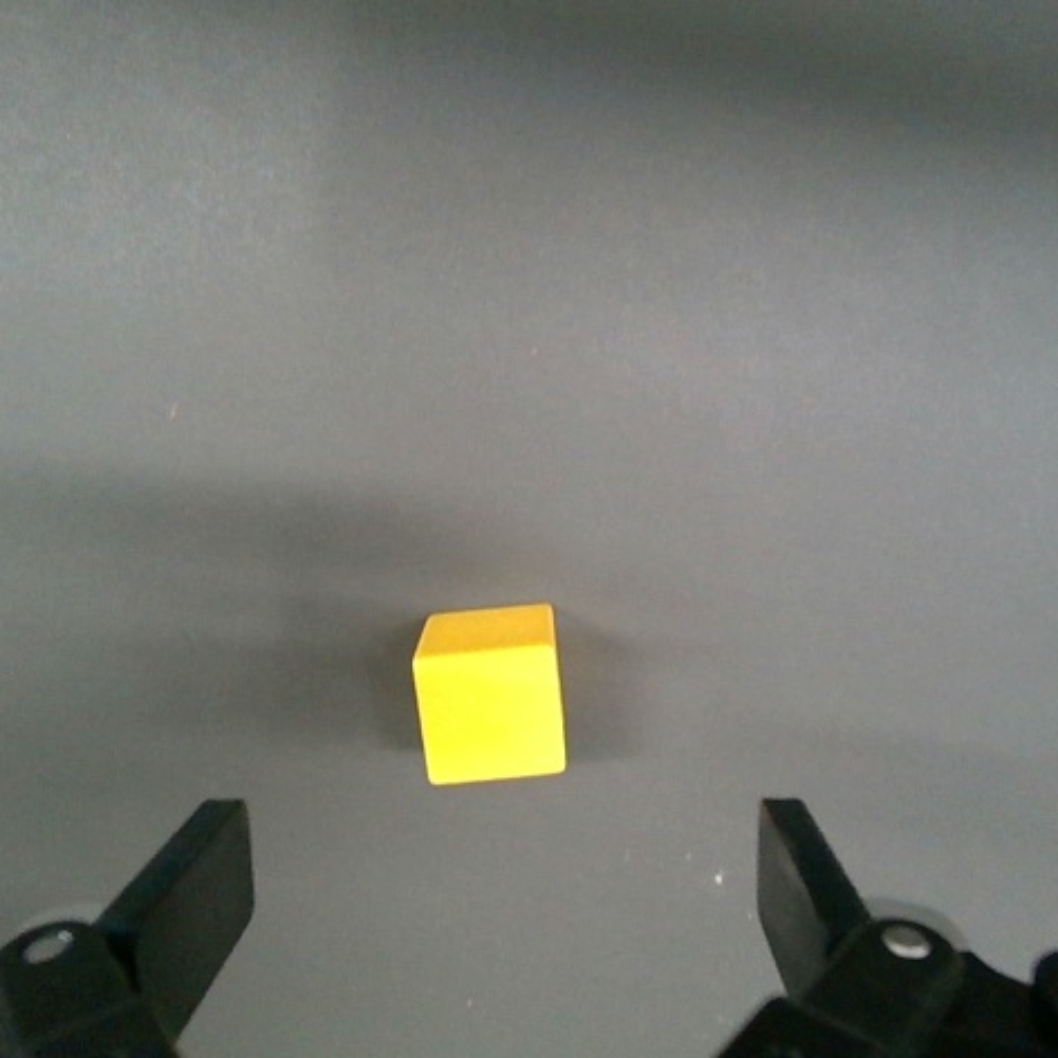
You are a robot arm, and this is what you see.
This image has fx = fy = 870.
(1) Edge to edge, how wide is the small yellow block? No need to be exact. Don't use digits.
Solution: two inches
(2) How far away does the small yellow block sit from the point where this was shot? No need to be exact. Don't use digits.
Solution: twelve inches
